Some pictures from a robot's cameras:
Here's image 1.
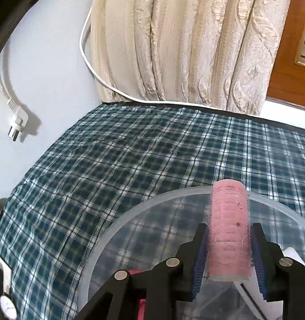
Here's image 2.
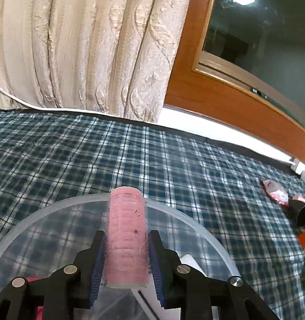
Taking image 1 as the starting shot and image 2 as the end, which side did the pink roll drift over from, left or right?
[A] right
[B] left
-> [A] right
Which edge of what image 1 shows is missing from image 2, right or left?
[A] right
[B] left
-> [B] left
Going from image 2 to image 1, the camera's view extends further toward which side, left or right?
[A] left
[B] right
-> [A] left
